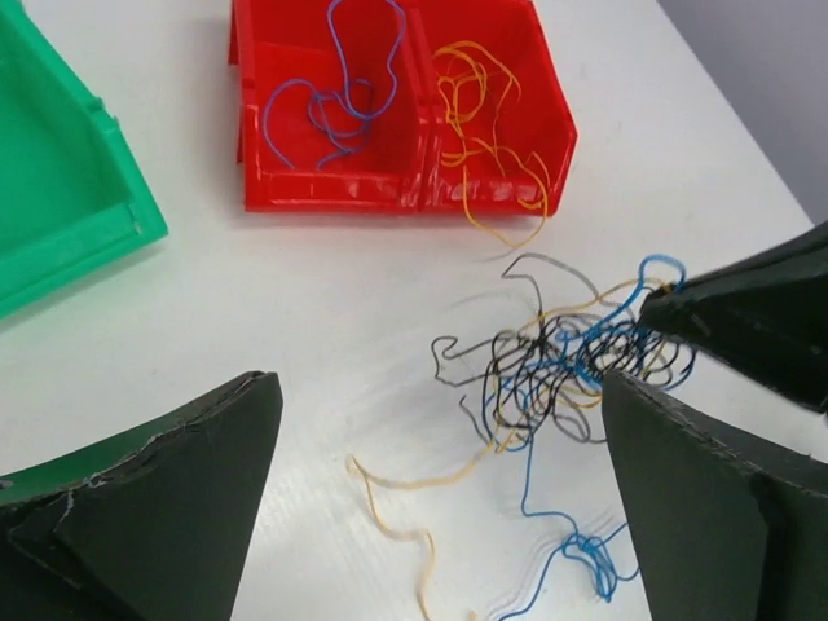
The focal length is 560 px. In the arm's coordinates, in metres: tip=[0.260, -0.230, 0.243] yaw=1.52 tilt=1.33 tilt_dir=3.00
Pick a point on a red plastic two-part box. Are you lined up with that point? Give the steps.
Red plastic two-part box: at (393, 177)
Where the gripper would land, going straight down: (309, 494)
Offset right in the picture ≈ 0.029 m
Offset up in the picture ≈ 0.207 m
Picture right, in the arm's axes = (cos(yaw), sin(yaw)) = (cos(1.52), sin(1.52)) = (0.051, 0.999)
Picture up, in the arm's axes = (-sin(yaw), cos(yaw)) = (-0.999, 0.051)
Move = offset right × picture right + offset up × picture up = 0.029 × (0.051, 0.999) + 0.207 × (-0.999, 0.051) = (-0.205, 0.040) m
Target = tip + move = (0.260, -0.230) + (-0.205, 0.040) = (0.055, -0.190) m
Length of the move = √((-0.205)² + 0.040²) = 0.209 m
Lined up (within 0.02 m)? 0.209 ≥ 0.02, so no
